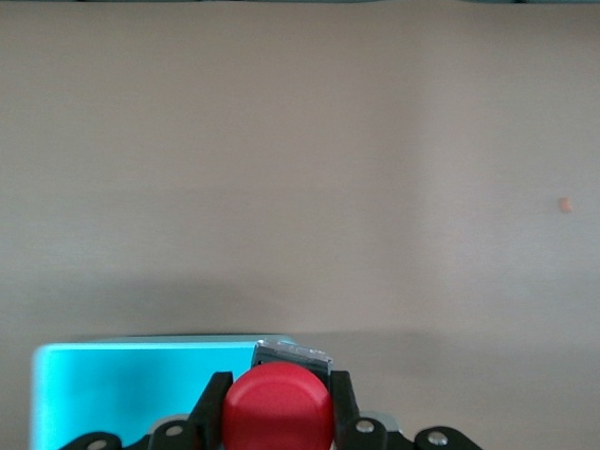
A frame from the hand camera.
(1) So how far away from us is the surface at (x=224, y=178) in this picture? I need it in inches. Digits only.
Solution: 12.0
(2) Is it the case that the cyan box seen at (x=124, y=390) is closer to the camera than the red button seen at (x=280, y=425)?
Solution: no
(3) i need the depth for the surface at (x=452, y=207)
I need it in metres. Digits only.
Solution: 0.297
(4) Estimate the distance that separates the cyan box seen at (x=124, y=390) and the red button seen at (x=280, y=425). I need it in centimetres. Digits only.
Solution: 20.8
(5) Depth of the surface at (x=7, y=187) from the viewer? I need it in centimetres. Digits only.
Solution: 30.7
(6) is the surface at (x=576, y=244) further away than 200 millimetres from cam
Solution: yes
